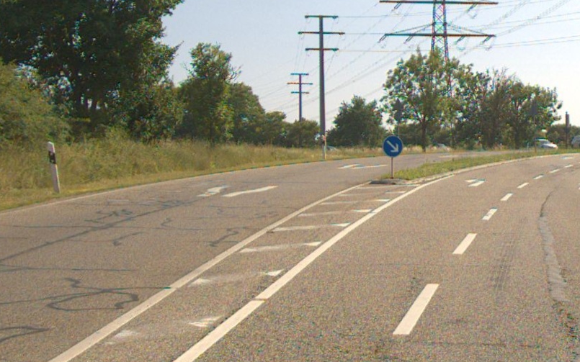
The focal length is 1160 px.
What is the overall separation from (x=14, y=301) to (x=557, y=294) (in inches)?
194

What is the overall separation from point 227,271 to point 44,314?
3161 mm

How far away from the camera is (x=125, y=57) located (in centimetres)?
3982

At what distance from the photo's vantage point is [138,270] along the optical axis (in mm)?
12910

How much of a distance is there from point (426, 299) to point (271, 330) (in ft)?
6.71

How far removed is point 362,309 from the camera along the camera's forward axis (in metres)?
10.1

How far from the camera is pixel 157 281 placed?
1214cm

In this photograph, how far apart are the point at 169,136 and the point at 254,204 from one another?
2317 cm

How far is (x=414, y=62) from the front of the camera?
79291 millimetres

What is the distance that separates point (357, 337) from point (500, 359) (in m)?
1.41

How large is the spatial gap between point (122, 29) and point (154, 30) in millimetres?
1070

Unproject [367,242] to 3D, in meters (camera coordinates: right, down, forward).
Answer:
(1.08, 0.81, 16.18)

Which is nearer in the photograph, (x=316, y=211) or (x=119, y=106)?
(x=316, y=211)

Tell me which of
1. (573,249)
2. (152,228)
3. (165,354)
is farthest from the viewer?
(152,228)

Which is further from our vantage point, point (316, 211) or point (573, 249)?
point (316, 211)

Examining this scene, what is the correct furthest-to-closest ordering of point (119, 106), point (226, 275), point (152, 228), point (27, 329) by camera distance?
1. point (119, 106)
2. point (152, 228)
3. point (226, 275)
4. point (27, 329)

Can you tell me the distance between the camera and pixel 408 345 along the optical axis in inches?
327

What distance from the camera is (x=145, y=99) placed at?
46533 mm

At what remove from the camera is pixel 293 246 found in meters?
15.6

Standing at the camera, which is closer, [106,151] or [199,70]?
[106,151]

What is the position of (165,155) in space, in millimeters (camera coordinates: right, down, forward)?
(-4566, -940, 44184)

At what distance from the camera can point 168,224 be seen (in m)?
19.2

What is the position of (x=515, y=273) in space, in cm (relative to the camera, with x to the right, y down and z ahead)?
(244, 96, 1254)
